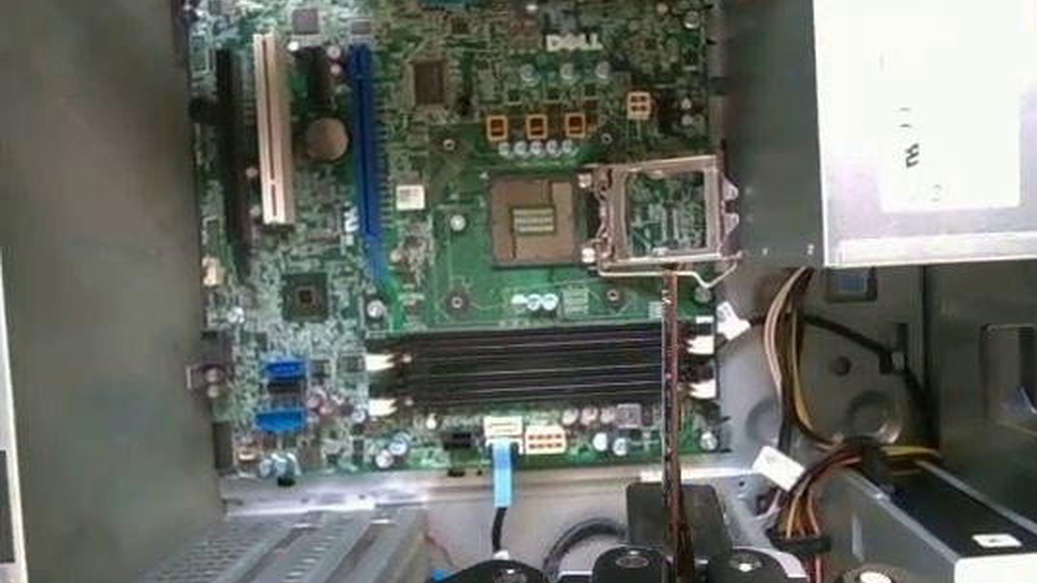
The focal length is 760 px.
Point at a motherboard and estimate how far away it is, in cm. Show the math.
Position in the image: (455, 185)
Endpoints: (203, 225), (726, 214)
Size in the image = √((726 - 203)² + (225 - 214)²) = 523 px
Actual size ≈ 24.7 cm
Depth = focal length · actual size / size in the image = 760 · 24.7 / 523 = 35.9 cm
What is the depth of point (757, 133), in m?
0.310
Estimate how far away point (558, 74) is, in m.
0.363
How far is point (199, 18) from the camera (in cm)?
35.4
